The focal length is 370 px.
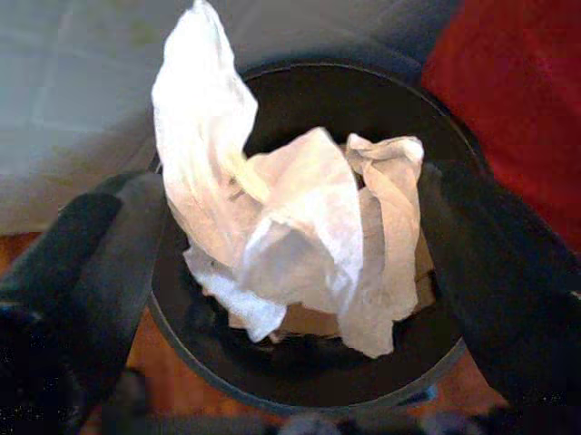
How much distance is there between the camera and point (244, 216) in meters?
0.097

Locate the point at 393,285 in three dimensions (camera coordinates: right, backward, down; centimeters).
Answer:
(2.9, -10.2, 1.9)

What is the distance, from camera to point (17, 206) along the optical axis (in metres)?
0.482

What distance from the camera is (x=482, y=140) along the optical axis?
278 mm

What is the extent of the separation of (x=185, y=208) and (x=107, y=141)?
1.084ft

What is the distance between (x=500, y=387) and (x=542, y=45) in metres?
0.199

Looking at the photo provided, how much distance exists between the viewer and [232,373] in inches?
11.87

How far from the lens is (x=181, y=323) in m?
0.312

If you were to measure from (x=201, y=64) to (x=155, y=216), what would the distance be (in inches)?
1.85

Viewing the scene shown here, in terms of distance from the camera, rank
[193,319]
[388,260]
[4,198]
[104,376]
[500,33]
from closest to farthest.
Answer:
[104,376] → [388,260] → [500,33] → [193,319] → [4,198]

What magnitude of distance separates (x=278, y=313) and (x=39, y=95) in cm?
29.1

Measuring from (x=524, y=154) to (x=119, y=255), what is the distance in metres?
0.289

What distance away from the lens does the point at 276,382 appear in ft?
1.012

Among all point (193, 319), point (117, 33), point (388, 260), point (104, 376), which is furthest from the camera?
point (193, 319)

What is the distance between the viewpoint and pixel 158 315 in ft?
0.981

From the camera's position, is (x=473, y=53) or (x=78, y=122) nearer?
(x=473, y=53)

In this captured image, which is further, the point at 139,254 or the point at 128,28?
the point at 128,28

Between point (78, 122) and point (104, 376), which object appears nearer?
point (104, 376)

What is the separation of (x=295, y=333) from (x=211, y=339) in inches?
4.00

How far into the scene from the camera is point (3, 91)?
278 millimetres

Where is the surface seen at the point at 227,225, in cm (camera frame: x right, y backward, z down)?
(-1.6, -9.6, 0.2)

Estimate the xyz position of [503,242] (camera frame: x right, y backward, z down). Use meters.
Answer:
(0.038, -0.065, 0.005)

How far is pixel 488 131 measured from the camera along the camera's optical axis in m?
0.268
